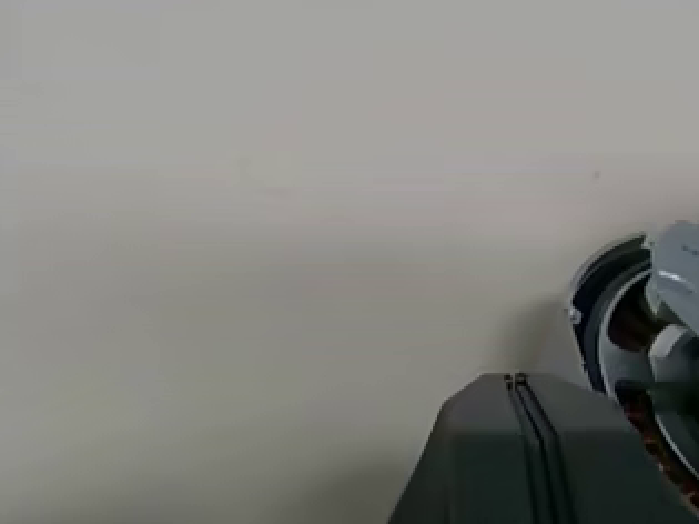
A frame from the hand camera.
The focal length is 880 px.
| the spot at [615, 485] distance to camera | 6.8 cm |
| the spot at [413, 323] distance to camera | 17.1 cm |
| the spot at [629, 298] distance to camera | 14.6 cm |
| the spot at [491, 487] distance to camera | 6.8 cm |
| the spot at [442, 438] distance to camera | 7.7 cm |
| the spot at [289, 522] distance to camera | 13.2 cm |
